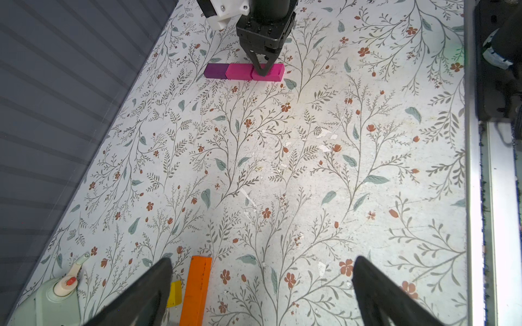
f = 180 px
In the image, the sideways direction toward the orange block near (x=193, y=310) for the gripper is left.
In image terms, the vertical direction the orange block near (x=193, y=310) must move to reach the purple block near (x=216, y=69) is up.
The gripper is, relative to the pink block near (x=240, y=70) in this image, on the right.
Direction to move the gripper sideways, away from the purple block near (x=216, y=69): right.
Pushing the orange block near (x=193, y=310) to the pink block near (x=240, y=70) moves it, in depth from the camera, farther
the depth move for the orange block near (x=193, y=310) to reach the purple block near (x=216, y=69), relative to the camera, is farther
